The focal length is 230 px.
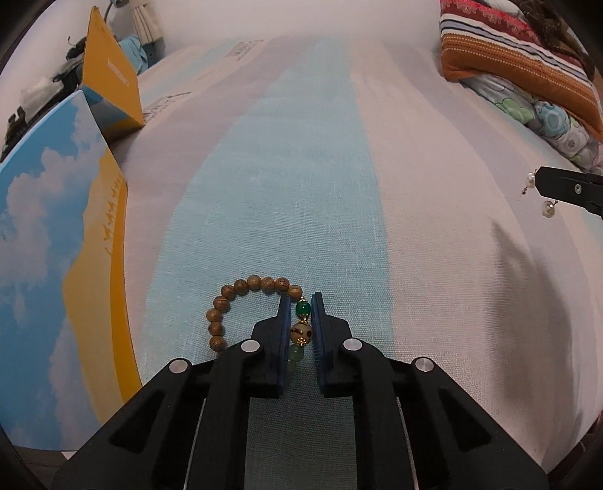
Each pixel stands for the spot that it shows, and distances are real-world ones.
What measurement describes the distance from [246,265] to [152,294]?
0.065 meters

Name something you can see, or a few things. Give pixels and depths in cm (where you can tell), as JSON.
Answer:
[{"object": "bed", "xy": [433, 189], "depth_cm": 16.5}, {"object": "bracelet", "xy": [241, 290]}]

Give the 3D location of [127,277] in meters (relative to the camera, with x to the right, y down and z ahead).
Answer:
(-0.121, 0.021, 0.129)

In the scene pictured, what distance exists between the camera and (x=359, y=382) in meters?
0.063

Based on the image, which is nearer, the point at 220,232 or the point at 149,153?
the point at 220,232

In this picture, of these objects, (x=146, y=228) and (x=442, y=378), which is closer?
(x=442, y=378)

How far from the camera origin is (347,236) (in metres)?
0.142

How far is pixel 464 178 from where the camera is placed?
0.577ft

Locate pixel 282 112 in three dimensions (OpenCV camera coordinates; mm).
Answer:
(-21, -168, 252)

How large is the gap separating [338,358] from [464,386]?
8.8cm

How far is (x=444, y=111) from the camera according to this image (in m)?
0.297

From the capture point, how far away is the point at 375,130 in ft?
0.724

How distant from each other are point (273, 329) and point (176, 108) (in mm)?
404

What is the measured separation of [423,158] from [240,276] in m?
0.194

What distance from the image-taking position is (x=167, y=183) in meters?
0.178

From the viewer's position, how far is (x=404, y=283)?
0.406 ft

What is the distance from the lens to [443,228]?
0.471 ft

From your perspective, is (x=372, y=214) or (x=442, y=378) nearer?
(x=442, y=378)
